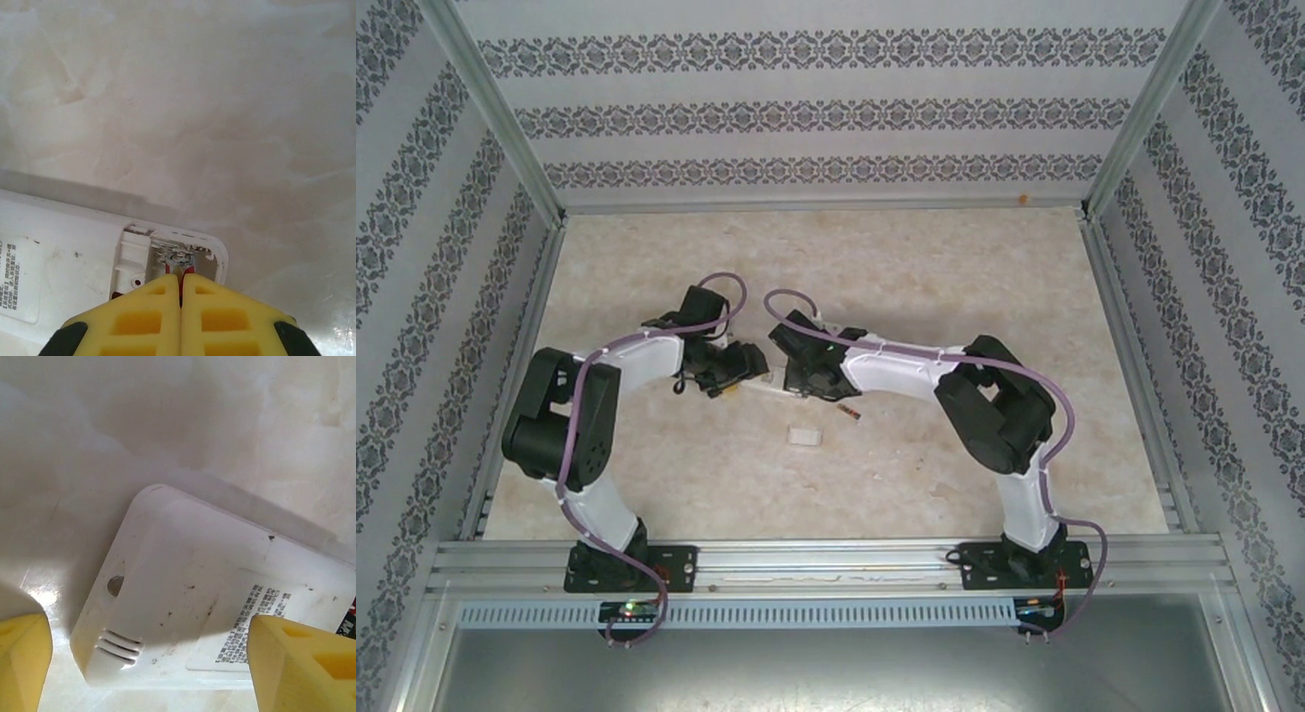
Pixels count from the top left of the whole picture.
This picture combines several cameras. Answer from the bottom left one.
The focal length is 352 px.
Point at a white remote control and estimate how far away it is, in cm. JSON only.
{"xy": [197, 580], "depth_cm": 8.8}
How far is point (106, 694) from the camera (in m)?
0.110
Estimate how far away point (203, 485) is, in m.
0.102
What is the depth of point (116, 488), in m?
0.090
